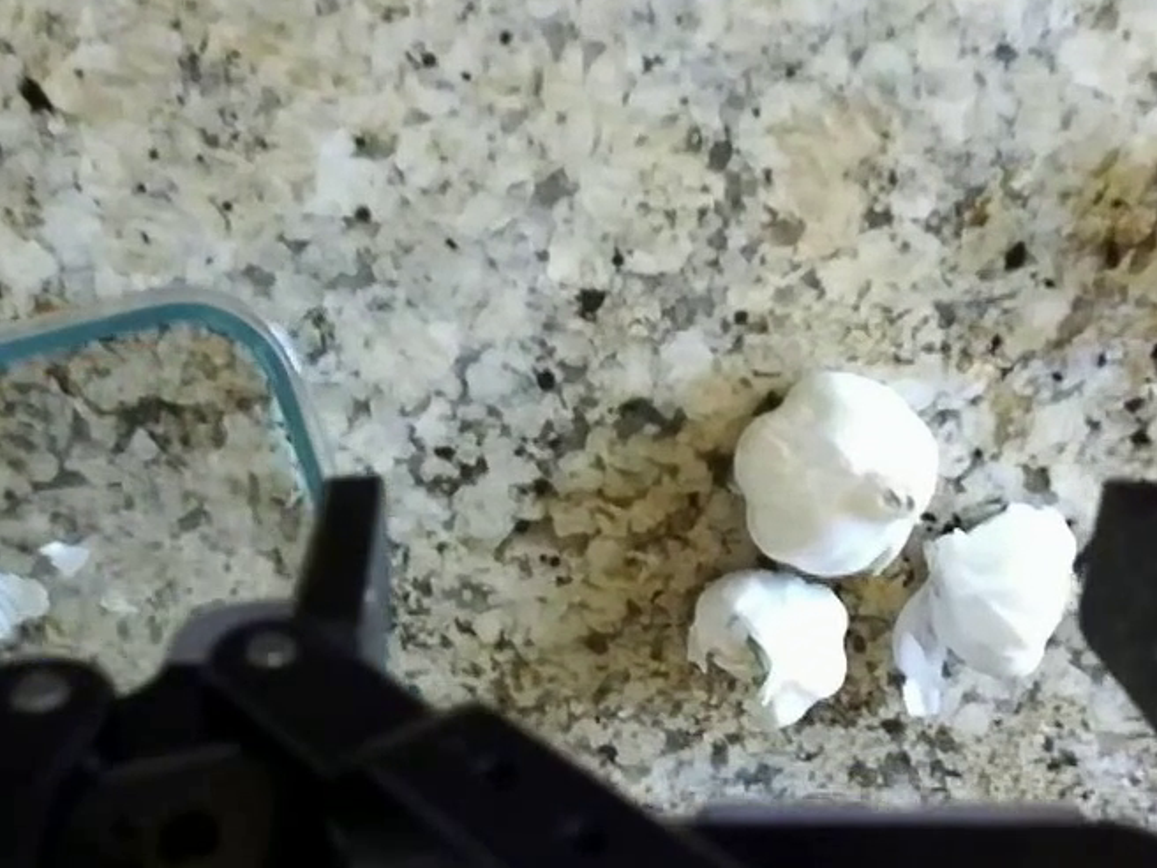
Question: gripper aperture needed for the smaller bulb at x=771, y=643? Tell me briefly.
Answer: roughly 53 mm

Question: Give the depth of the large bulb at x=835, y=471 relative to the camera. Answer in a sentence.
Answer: That's 365 mm.

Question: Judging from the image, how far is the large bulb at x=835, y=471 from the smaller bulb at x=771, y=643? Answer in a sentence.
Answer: My estimate is 61 mm.

